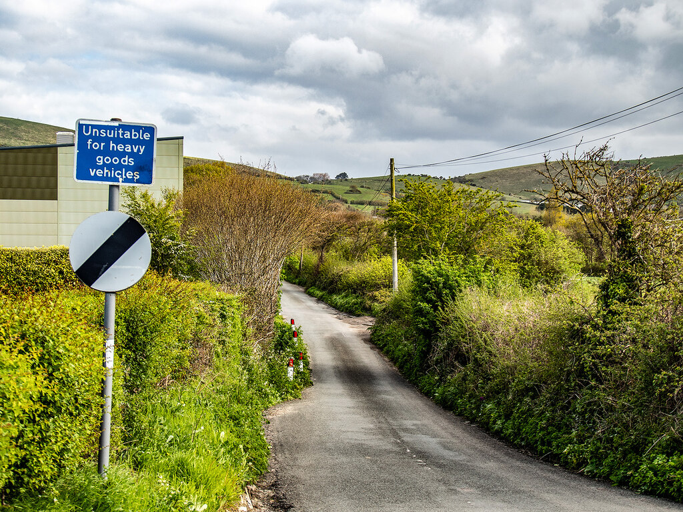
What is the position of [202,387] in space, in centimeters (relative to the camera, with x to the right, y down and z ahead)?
(-235, 222, 961)

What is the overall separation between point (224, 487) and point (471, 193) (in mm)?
21946

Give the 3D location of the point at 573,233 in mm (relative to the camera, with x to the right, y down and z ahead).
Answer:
(22899, -2208, 56062)

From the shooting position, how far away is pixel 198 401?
8.75m

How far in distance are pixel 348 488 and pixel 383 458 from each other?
6.26ft

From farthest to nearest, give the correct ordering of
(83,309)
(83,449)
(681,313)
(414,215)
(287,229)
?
(414,215)
(287,229)
(681,313)
(83,309)
(83,449)

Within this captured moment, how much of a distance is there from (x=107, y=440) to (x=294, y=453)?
18.0ft

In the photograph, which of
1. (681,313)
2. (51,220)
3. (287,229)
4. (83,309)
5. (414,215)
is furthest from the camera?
(51,220)

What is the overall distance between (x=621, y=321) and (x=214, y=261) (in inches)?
426

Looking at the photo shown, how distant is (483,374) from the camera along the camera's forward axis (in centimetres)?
1462

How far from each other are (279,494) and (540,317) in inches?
296

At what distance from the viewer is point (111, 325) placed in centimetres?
484

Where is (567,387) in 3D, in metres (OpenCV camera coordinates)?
(4.35, 2.52, 10.93)

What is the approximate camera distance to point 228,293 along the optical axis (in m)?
13.6

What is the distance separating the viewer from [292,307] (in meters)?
40.0

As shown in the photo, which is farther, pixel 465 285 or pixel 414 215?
pixel 414 215

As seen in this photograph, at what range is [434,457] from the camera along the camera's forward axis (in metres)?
9.95

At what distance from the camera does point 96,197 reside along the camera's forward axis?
29.9m

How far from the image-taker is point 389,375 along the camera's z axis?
2094 cm

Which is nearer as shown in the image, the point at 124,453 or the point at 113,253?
the point at 113,253

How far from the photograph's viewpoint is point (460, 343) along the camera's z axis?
54.3ft

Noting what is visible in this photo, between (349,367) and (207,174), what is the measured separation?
1072 centimetres

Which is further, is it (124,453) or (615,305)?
(615,305)
